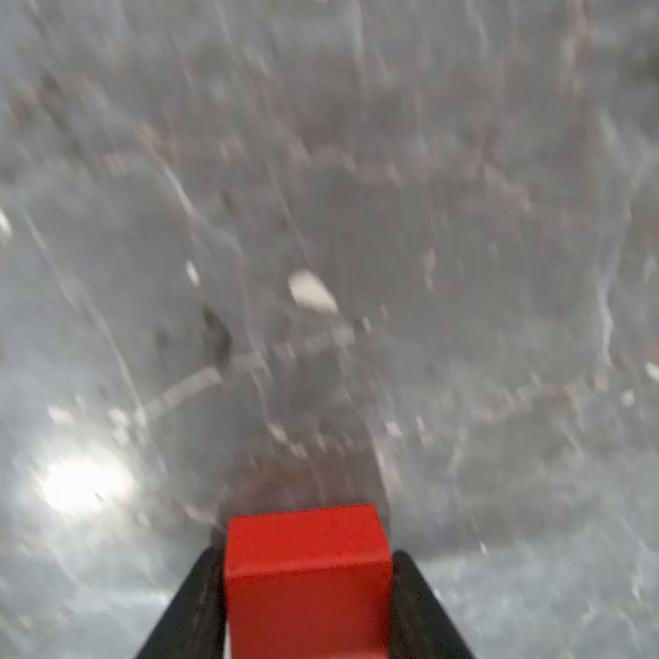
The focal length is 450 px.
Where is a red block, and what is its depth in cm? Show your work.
Pixel: (307, 563)
Edges: (227, 610), (390, 595)
Size in pixels = √((390 − 227)² + (610 − 595)²) = 164 px
True size ≈ 3.0 cm
Distance = focal length × true size / size in pixels = 450 × 3.0 / 164 = 8.2 cm
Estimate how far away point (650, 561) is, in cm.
11.0
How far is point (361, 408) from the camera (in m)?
0.090
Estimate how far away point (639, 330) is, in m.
0.093
